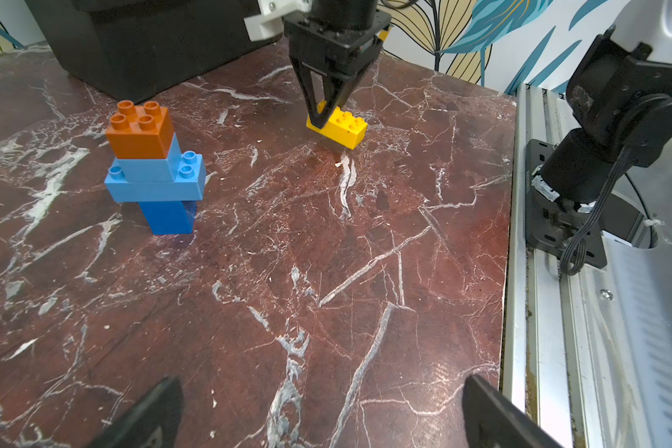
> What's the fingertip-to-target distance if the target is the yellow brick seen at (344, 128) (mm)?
276 mm, roughly.
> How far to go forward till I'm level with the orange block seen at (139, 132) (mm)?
About 129 mm.
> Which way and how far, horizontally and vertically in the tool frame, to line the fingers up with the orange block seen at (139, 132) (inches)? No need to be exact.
Move the gripper 5 in left and 2 in up.
